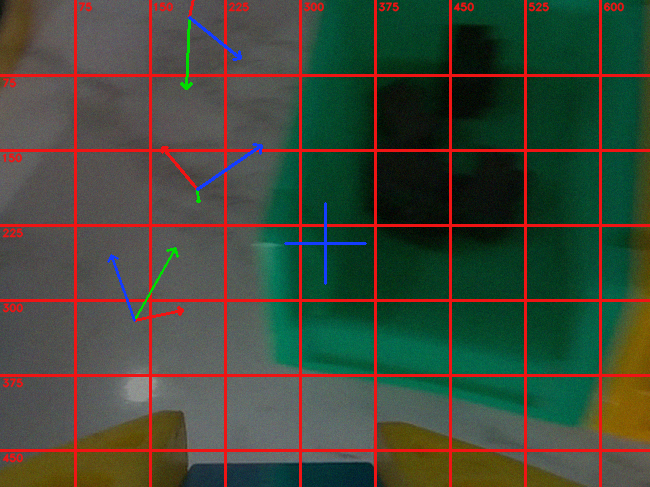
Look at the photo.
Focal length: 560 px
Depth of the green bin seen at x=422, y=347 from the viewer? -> around 8.4 in
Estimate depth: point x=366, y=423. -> around 9.9 in
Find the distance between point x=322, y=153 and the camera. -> around 8.8 in
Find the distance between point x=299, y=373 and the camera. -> around 10.3 in
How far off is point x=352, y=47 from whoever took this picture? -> around 9.6 in
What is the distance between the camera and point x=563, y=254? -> around 9.3 in
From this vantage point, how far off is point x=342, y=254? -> around 10.7 in
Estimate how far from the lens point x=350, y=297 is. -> around 10.4 in
